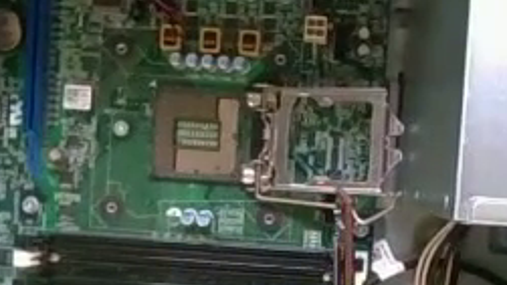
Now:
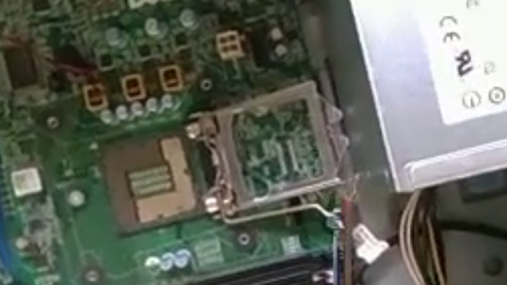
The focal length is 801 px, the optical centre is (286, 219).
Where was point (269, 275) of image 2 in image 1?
[283, 261]
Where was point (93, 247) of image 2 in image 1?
[121, 180]
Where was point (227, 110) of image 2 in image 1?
[293, 90]
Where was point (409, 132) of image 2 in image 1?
[483, 167]
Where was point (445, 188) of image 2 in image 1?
[474, 232]
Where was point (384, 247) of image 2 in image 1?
[400, 269]
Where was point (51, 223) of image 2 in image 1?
[88, 144]
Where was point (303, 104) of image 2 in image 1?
[368, 108]
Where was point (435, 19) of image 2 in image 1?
out of view
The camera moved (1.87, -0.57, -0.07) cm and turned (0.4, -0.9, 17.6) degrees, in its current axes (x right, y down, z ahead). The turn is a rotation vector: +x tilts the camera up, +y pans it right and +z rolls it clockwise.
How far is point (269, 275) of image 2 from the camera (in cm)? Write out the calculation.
Match in image 1: (283, 261)
Lens distortion: small
Corrected for the turn = (283, 261) rotated by (-0.4, 0.9, -17.6) degrees = (309, 264)
Parallax in x = 309 - 269 = 40 px
Pixels from centre = 309 - 286 = 23 px
Depth = (focal length * move right - pixels from centre * move ahead) / parallax = (801 * 1.87 - 23 * (-0.07)) / 40 = (1497.87 - (-1.61)) / 40 = 1499.48 / 40 = 37.5 cm
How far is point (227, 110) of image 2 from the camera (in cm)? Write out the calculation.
Match in image 1: (293, 90)
Lens distortion: small
Corrected for the turn = (293, 90) rotated by (-0.4, 0.9, -17.6) degrees = (267, 98)
Parallax in x = 267 - 227 = 40 px
Pixels from centre = 267 - 286 = -19 px
Depth = (focal length * move right - pixels from centre * move ahead) / parallax = (801 * 1.87 - (-19) * (-0.07)) / 40 = (1497.87 - 1.33) / 40 = 1496.54 / 40 = 37.4 cm
